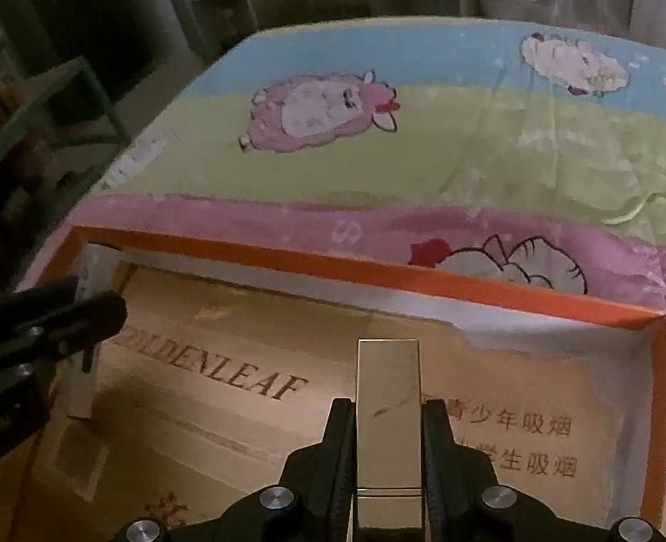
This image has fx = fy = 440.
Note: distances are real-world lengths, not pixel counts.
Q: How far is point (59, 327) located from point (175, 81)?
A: 92.3in
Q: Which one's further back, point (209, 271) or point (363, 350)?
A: point (209, 271)
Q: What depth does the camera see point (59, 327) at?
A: 5.7in
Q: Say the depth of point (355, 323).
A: 7.2in
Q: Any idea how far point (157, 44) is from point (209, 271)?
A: 109.3in
